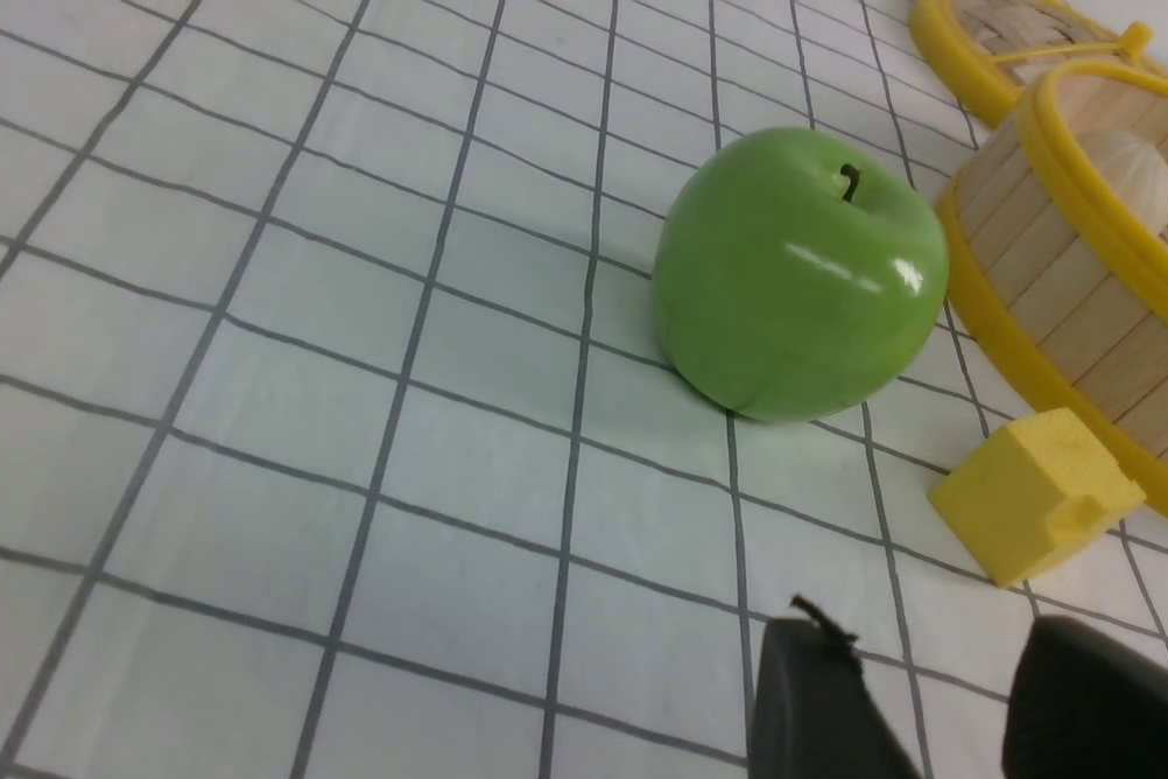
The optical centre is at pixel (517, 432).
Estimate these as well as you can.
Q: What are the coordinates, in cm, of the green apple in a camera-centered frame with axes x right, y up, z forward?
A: [7.2, 4.3, 27.0]
